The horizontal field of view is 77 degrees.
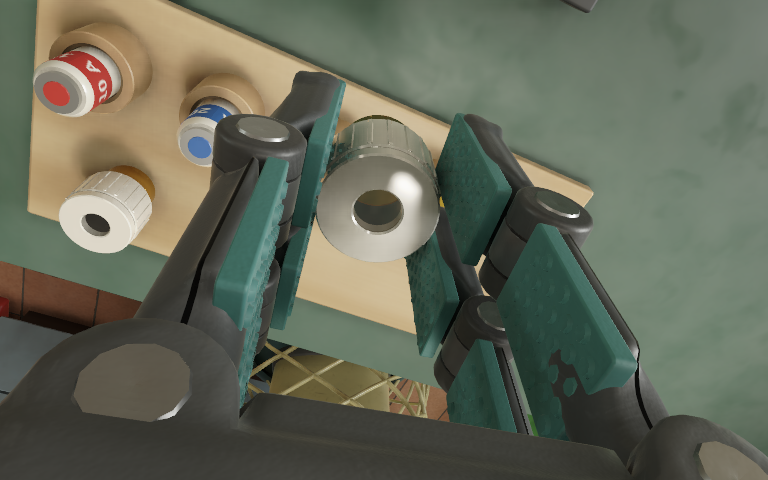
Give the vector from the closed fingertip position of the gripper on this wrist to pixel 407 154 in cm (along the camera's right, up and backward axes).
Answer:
(0.7, 1.2, 0.7)

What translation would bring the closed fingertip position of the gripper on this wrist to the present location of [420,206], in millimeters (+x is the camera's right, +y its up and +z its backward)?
(11, 0, 4)

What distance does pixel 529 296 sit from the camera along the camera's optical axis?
8.3cm

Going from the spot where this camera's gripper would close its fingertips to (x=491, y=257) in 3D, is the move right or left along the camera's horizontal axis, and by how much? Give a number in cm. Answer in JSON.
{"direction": "right", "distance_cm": 2.4}

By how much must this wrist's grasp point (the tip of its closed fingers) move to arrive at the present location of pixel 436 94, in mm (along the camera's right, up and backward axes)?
(28, 66, -118)

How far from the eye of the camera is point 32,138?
24.6 cm

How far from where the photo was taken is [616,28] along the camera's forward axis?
0.230 m

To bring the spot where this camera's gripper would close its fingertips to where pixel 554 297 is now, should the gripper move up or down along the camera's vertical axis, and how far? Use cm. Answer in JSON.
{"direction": "down", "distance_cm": 1.8}

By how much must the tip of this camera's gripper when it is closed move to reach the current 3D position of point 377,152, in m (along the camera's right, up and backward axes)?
(0.000, 0.012, 0.011)

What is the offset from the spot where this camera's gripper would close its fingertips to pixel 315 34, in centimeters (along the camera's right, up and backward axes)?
(-3.1, 8.9, -10.0)

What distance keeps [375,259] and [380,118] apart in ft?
0.151

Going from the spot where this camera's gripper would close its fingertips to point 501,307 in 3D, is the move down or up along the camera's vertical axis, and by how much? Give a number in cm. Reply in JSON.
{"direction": "down", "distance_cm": 2.2}

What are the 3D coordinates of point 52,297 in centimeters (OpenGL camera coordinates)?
(-97.5, -16.9, -140.8)

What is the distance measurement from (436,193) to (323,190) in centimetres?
2.9

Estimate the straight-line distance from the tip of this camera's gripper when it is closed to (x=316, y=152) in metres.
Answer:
0.040

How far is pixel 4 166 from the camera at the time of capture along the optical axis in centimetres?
26.4

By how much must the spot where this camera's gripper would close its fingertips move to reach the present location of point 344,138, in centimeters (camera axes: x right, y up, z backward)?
(-0.9, 1.9, -0.3)

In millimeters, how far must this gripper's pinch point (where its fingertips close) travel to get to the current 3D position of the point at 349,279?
176

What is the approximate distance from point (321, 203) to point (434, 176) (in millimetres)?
31

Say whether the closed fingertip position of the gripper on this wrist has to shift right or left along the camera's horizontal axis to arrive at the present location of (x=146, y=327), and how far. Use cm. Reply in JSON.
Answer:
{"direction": "left", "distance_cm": 1.9}
